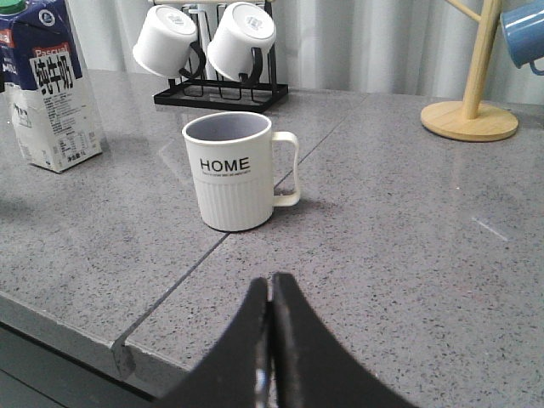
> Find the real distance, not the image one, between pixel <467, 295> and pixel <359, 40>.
That's roughly 57 cm.
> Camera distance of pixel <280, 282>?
Around 11 cm.
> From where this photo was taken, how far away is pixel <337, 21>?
Pixel <337, 21> sits about 76 cm away.
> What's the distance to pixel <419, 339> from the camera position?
I'd say 28 cm.
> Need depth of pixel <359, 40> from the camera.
About 76 cm from the camera.
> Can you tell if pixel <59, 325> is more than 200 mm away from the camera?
Yep.
